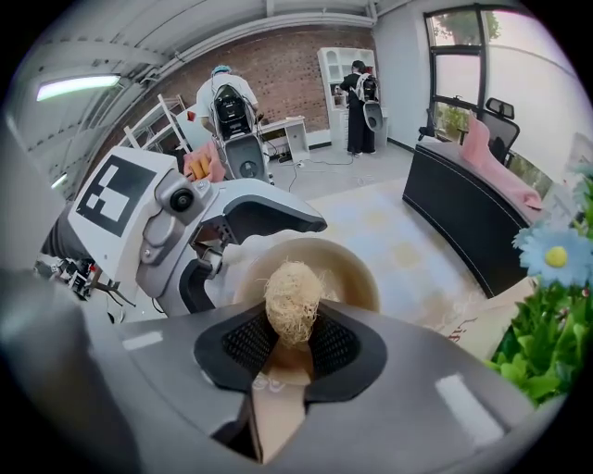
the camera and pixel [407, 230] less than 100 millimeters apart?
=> no
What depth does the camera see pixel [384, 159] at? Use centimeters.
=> roughly 191.2 centimeters
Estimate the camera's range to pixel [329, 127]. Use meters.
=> roughly 2.451 meters
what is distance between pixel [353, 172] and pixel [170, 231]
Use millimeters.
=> roughly 2120 millimeters
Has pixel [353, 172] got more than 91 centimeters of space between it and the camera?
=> yes
